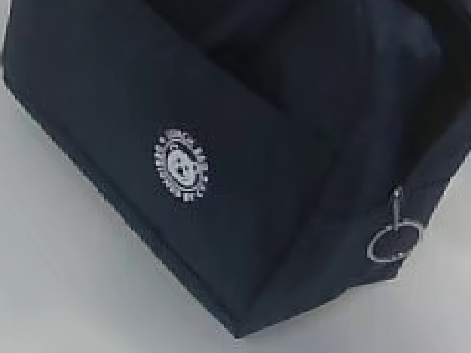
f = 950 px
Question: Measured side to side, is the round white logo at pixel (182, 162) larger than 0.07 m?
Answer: no

